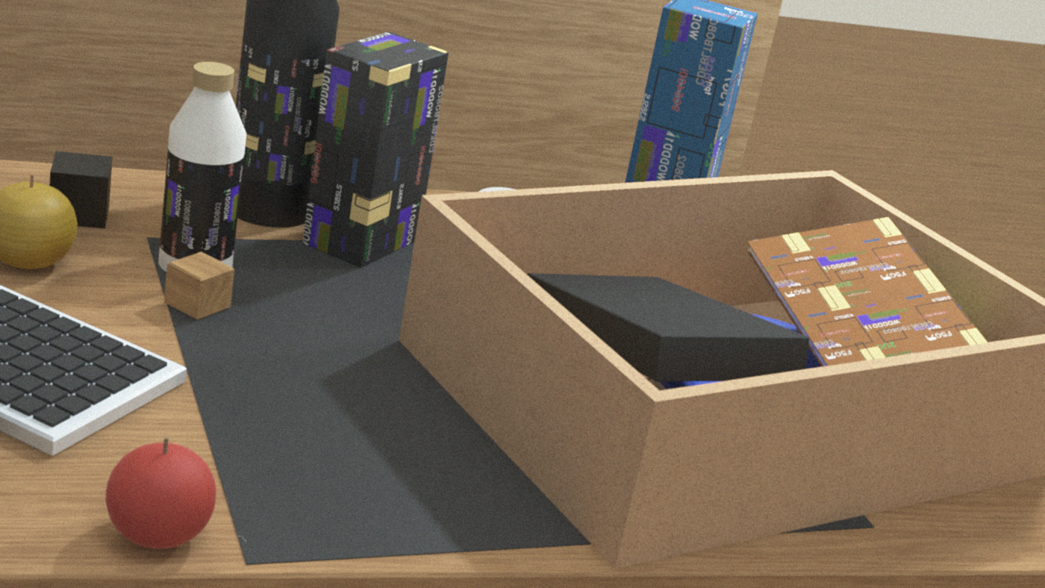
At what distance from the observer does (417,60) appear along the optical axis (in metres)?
1.270

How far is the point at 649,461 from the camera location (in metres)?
0.951

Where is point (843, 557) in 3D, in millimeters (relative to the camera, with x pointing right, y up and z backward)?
(210, -173, -1039)

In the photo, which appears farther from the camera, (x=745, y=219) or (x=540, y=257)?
(x=745, y=219)

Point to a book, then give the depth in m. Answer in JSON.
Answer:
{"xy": [861, 293], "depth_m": 1.177}

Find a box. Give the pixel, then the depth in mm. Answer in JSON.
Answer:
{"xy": [373, 146], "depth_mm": 1261}

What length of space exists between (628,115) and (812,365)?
60.1 cm

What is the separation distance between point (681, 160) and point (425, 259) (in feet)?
1.233

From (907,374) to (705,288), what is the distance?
31.1cm

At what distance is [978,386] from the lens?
3.577 feet

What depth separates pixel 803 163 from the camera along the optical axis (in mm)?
4631

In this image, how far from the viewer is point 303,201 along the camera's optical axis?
1353mm

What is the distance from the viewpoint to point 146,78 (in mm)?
1600

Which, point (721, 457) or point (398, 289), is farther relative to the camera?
point (398, 289)

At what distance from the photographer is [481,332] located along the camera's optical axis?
1.095m

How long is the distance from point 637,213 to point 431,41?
48.4 centimetres

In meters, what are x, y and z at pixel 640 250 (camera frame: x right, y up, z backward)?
(0.094, 0.035, -1.273)

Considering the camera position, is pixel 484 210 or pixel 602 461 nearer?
pixel 602 461

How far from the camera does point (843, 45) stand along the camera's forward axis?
5929mm
